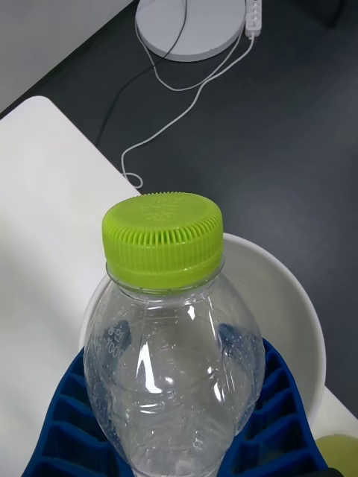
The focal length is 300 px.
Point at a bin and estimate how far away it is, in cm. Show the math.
Location: (299, 313)
Edges: (239, 237), (324, 387)
Apparent size = √((324 − 239)² + (387 − 237)²) = 172 px
Real size ≈ 13.6 cm
Distance = focal length × real size / apparent size = 300 × 13.6 / 172 = 23.7 cm
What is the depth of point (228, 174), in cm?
130.6
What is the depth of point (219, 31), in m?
1.45
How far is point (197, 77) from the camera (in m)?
1.45
